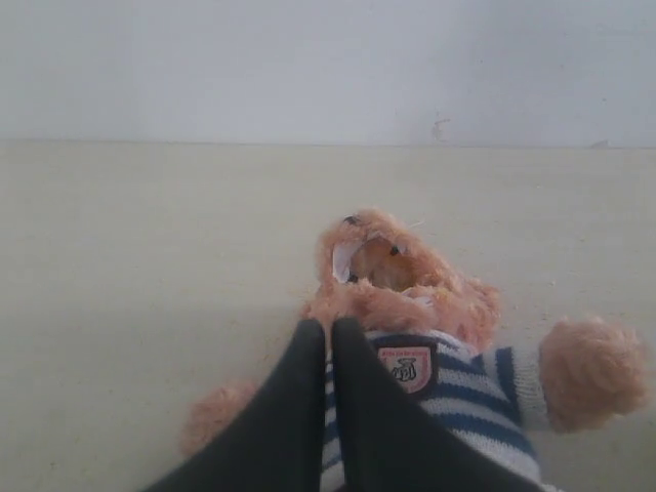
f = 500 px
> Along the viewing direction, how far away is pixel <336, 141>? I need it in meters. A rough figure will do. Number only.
0.64
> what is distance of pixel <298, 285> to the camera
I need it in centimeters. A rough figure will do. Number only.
43
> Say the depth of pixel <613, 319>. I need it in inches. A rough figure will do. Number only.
16
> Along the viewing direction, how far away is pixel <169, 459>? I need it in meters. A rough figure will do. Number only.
0.29
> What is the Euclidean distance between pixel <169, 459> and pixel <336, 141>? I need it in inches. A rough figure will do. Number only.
17
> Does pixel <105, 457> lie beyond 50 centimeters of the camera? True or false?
false
